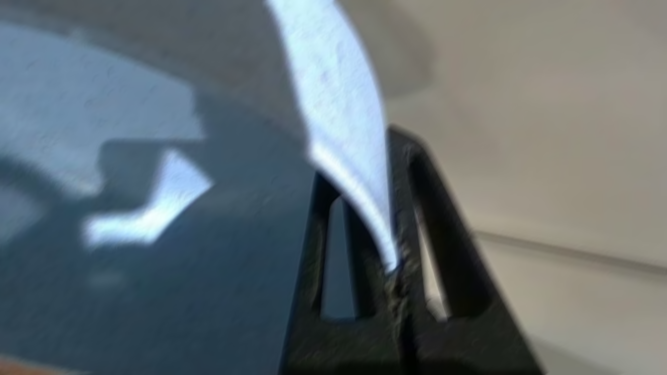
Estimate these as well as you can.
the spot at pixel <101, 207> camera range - 0.178 metres.
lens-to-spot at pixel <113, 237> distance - 0.179 metres.
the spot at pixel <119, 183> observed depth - 0.177 metres.
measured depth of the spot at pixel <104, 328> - 0.170 metres.
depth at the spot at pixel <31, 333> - 0.163 metres.
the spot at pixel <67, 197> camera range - 0.174 metres.
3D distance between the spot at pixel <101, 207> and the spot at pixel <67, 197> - 0.011 metres.
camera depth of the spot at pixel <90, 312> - 0.171 metres.
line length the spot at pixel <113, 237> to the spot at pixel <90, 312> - 0.024 metres.
